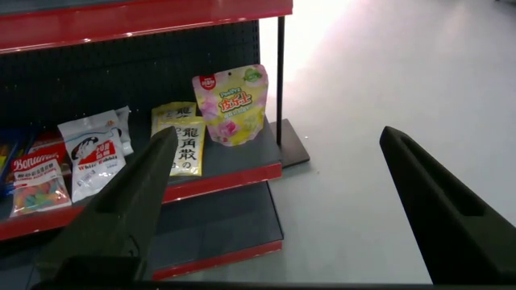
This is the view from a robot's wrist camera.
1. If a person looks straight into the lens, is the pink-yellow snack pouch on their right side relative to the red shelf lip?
no
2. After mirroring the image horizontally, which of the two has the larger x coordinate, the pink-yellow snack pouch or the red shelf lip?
the red shelf lip
